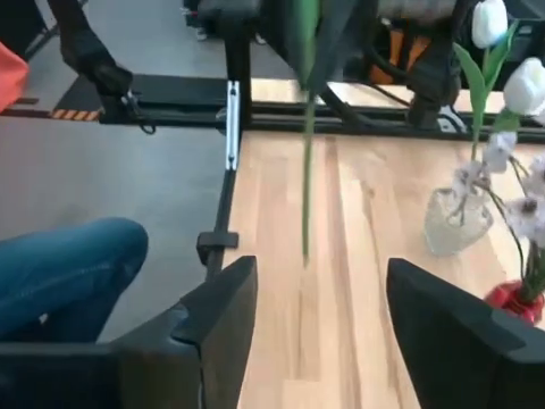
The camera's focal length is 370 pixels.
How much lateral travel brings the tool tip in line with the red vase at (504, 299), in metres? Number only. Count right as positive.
+0.219
